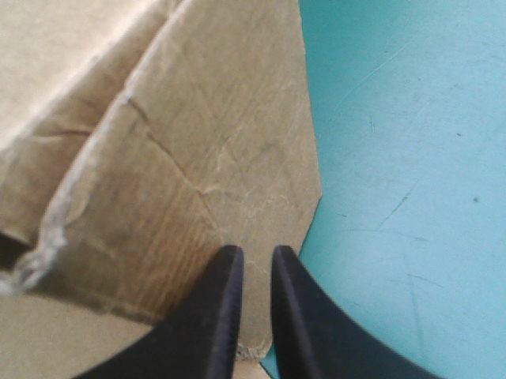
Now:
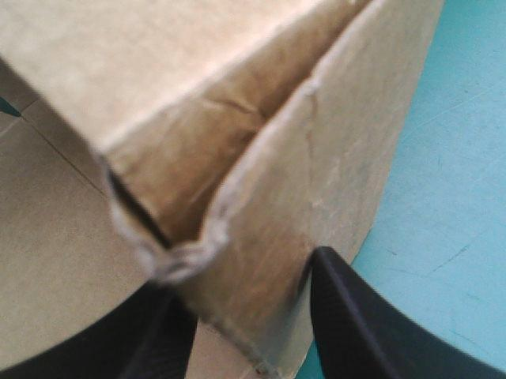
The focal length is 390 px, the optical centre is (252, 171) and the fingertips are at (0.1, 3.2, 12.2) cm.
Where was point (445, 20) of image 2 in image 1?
out of view
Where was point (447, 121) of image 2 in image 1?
[373, 83]
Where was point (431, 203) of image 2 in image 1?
[369, 162]
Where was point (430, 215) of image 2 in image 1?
[370, 173]
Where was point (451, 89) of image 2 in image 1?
[372, 52]
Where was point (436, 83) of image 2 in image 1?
[357, 49]
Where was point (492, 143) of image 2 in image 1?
[416, 94]
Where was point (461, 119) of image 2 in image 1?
[385, 78]
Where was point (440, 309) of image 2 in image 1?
[393, 256]
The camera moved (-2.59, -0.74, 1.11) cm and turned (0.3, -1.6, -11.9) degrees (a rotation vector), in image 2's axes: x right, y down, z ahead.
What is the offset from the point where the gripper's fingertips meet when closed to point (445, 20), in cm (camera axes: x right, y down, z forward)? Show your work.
Match in image 1: out of view, so can't triangulate
Estimated depth ≈ 28.5 cm
Right of the camera ≈ 14.0 cm
Down from the camera ≈ -10.9 cm
Offset = (right, down, depth) − fingertips = (14.0, -10.9, 28.5) − (0.1, 3.2, 12.2) = (13.9, -14.1, 16.3) cm
Is that point where the fingertips would close? no
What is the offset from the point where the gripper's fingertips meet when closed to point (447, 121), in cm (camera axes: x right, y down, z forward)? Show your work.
Match in image 1: (373, 83)
Lens distortion: small
Without the rotation = (373, 83) rotated by (-0.3, 1.6, 11.9) degrees = (400, 112)
Shift in x = 400 − 447 = -47 px
Pixels from centre = 400 − 252 = 148 px
Depth = (focal length × move right − pixels from centre × move ahead) ÷ shift = (390 × (-2.59) − 148 × 1.11) ÷ (-47) = (-1010.1 − 164.28) ÷ (-47) = -1174.38 ÷ (-47) = 25.0 cm
Right of the camera ≈ 12.3 cm
Down from the camera ≈ -3.1 cm
Offset = (right, down, depth) − fingertips = (12.3, -3.1, 25.0) − (0.1, 3.2, 12.2) = (12.2, -6.3, 12.8) cm
Is that point where the fingertips would close? no
